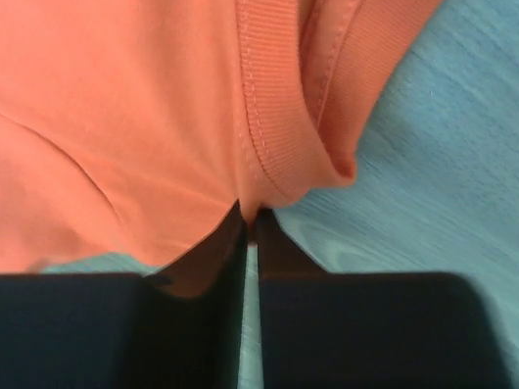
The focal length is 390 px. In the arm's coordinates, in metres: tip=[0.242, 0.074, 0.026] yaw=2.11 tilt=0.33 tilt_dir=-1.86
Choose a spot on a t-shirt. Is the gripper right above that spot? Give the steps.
T-shirt: at (157, 72)
Going straight down, the gripper lands at: (256, 196)
Offset right in the image ~ -0.032 m
Offset up in the image ~ 0.051 m
Image right, in the arm's axes = (cos(yaw), sin(yaw)) = (cos(2.11), sin(2.11)) = (-0.513, 0.858)
Image up, in the arm's axes = (-sin(yaw), cos(yaw)) = (-0.858, -0.513)
Move = offset right * image right + offset up * image up = -0.032 * (-0.513, 0.858) + 0.051 * (-0.858, -0.513) = (-0.027, -0.054) m
Target = tip + move = (0.242, 0.074) + (-0.027, -0.054) = (0.215, 0.020) m
Length of the move = sqrt((-0.027)**2 + (-0.054)**2) = 0.060 m
Lined up (within 0.02 m)? 0.060 >= 0.02, so no
